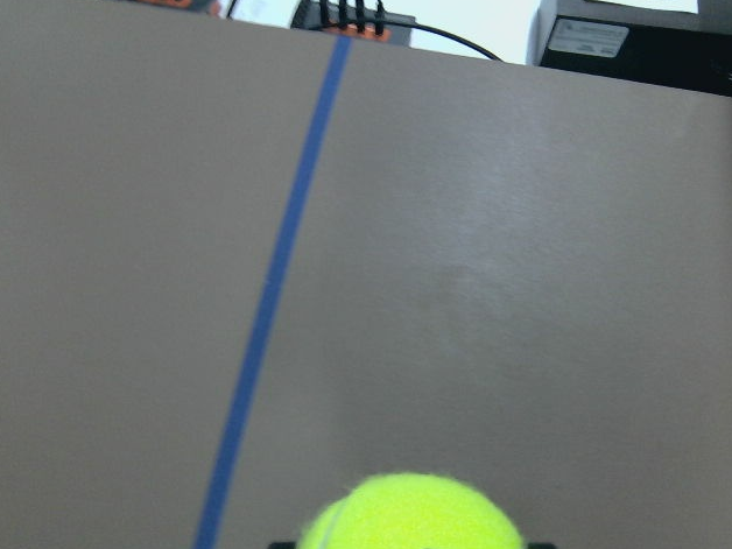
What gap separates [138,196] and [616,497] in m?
0.33

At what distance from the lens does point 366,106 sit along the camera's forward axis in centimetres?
36.4

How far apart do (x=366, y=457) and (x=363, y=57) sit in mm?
268

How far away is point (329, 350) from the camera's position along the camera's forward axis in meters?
0.31

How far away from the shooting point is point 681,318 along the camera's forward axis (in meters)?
0.29

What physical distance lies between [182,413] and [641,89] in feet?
1.13

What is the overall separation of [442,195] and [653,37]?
227 millimetres

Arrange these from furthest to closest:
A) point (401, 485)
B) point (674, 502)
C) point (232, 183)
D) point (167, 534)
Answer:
point (232, 183), point (167, 534), point (674, 502), point (401, 485)

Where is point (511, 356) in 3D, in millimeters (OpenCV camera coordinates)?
(79, 45, 294)

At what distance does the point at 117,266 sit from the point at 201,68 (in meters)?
0.16

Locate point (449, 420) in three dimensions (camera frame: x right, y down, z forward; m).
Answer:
(0.044, 0.077, 0.286)

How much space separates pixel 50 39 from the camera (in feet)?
1.38

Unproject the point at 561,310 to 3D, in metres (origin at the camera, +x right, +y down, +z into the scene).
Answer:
(0.108, 0.020, 0.299)

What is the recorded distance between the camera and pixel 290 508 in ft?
0.92

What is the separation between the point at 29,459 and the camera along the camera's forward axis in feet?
1.00

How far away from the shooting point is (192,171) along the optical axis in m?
0.36

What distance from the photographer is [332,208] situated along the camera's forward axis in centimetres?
34.0

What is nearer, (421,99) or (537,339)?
(537,339)

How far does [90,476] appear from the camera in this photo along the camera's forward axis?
11.76 inches

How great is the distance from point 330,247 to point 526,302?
120 millimetres

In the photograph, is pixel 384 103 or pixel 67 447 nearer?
pixel 67 447

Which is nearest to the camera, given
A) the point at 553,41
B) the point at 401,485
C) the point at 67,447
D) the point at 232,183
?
the point at 401,485

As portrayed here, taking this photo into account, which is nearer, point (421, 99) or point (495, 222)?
point (495, 222)
